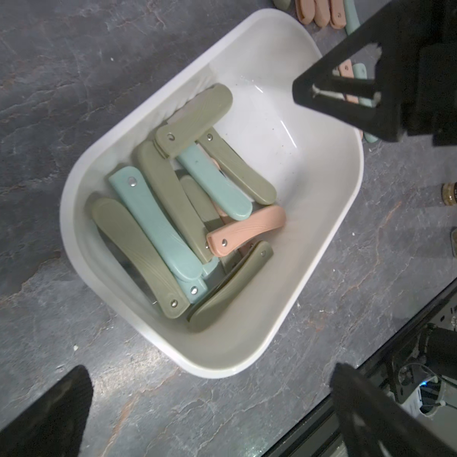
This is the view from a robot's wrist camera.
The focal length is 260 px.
<question>Distance from the jaw tips to the white storage box at [305, 151] along the approach axis?
1) 68 mm
2) 125 mm
3) 229 mm</question>
<answer>3</answer>
<question>On which side, left or right, of the fingers is the white storage box at [305, 151]?
1) left
2) right</question>
<answer>2</answer>
<question>Is moving up or moving down in the wrist cam view what aims the gripper at the white storage box at [305, 151]?
1) down
2) up</question>
<answer>2</answer>
